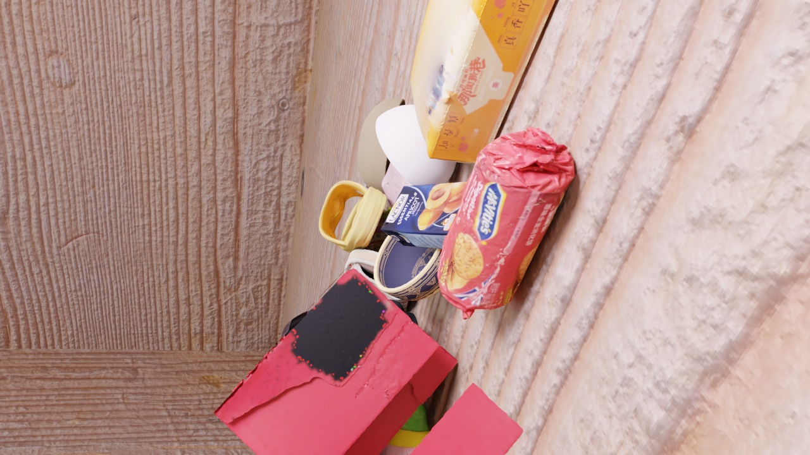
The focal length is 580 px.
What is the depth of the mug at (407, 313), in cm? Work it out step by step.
Opposite edges: (403, 306), (352, 369)
Real size across the view: about 11.5 cm
Size in pixels = sqrt((403 - 352)^2 + (369 - 306)^2) = 81 px
Depth = focal length * real size / size in pixels = 580 * 11.5 / 81 = 82.3 cm
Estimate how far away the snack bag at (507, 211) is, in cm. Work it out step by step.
Opposite edges: (543, 131), (454, 306)
Real size across the view: about 16.6 cm
Size in pixels = sqrt((543 - 454)^2 + (306 - 131)^2) = 196 px
Depth = focal length * real size / size in pixels = 580 * 16.6 / 196 = 49.1 cm
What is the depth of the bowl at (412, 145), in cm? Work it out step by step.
Opposite edges: (385, 111), (439, 183)
Real size across the view: about 10.6 cm
Size in pixels = sqrt((439 - 385)^2 + (183 - 111)^2) = 90 px
Depth = focal length * real size / size in pixels = 580 * 10.6 / 90 = 68.3 cm
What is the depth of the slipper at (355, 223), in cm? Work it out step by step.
Opposite edges: (372, 187), (345, 251)
Real size across the view: about 10.3 cm
Size in pixels = sqrt((372 - 345)^2 + (251 - 187)^2) = 69 px
Depth = focal length * real size / size in pixels = 580 * 10.3 / 69 = 86.6 cm
